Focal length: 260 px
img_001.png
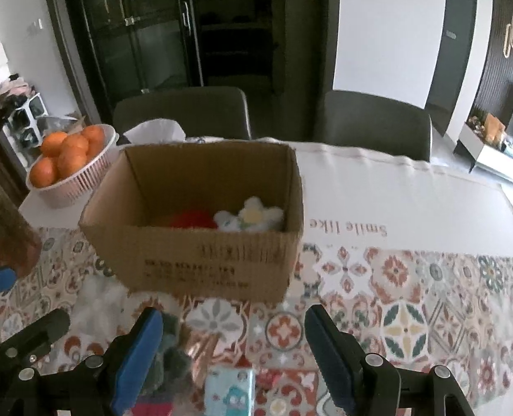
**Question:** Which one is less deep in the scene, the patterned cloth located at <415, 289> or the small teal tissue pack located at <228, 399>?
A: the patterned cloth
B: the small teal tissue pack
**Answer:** B

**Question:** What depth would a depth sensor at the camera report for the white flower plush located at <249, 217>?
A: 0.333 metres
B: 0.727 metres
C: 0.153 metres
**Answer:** A

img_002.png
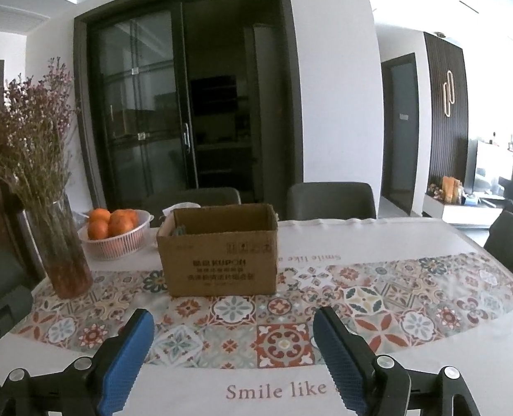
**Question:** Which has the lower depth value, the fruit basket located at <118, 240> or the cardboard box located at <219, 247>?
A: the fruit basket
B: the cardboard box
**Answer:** B

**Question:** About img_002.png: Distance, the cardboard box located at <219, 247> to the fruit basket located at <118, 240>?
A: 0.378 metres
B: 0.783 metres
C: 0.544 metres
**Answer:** A

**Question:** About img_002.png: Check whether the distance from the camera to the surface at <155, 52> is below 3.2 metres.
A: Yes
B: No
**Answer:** A

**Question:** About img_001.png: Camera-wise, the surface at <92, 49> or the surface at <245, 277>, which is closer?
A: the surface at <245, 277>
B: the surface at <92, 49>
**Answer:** A

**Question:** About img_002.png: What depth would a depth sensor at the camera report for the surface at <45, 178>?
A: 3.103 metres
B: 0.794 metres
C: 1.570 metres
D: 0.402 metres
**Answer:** D

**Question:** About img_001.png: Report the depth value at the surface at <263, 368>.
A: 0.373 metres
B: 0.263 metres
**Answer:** B

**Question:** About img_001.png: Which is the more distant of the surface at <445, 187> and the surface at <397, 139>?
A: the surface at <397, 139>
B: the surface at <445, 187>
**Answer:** A

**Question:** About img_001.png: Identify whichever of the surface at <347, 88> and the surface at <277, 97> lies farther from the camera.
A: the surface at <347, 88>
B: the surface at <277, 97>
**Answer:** B

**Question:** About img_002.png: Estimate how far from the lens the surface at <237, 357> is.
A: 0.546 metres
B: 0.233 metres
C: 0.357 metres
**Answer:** C

